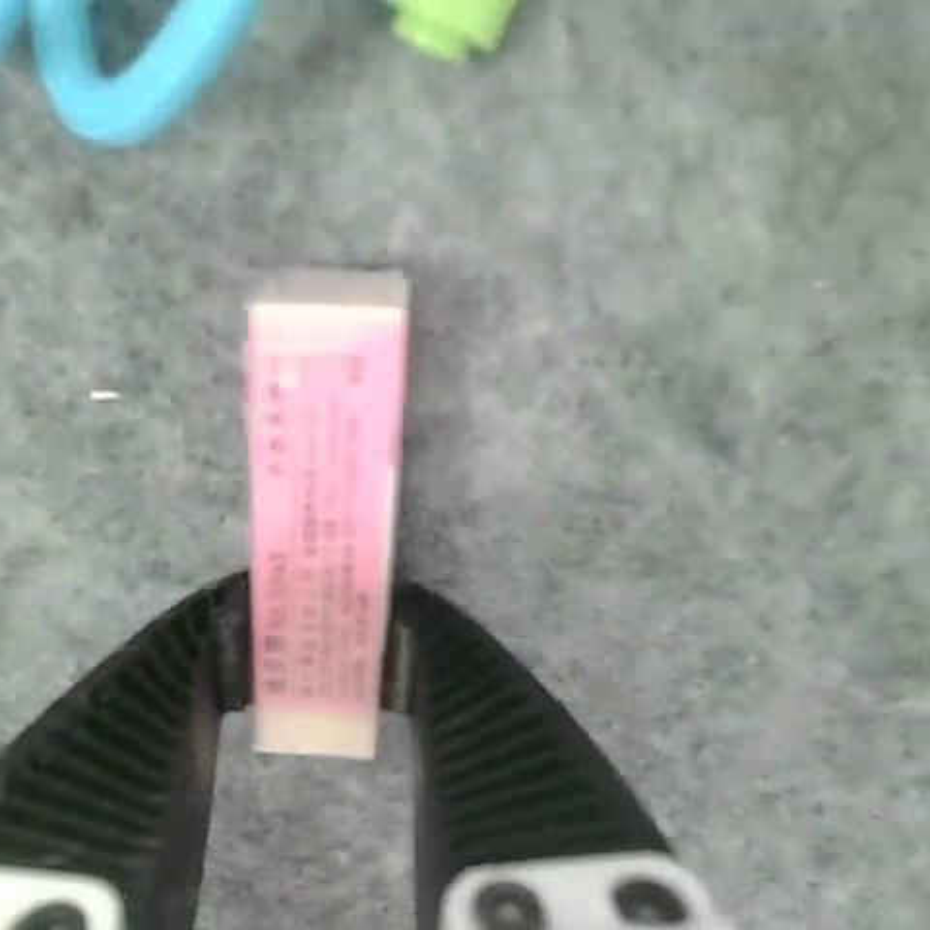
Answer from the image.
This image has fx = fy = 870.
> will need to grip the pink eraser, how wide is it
17 mm
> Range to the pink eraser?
102 mm
